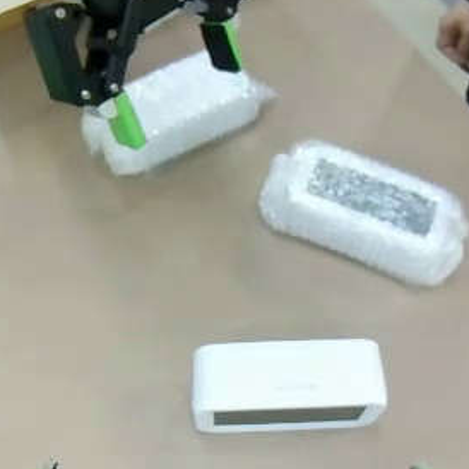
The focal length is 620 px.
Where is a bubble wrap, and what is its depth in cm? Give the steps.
Position in the image: (327, 195)
Opposite edges: (270, 173), (462, 250)
Size in the image = √((462 - 270)² + (250 - 173)²) = 207 px
Actual size ≈ 17.6 cm
Depth = focal length × actual size / size in the image = 620 × 17.6 / 207 = 52.7 cm
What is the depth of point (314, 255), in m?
0.539
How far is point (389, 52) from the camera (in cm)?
65.0
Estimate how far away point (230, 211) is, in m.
0.562
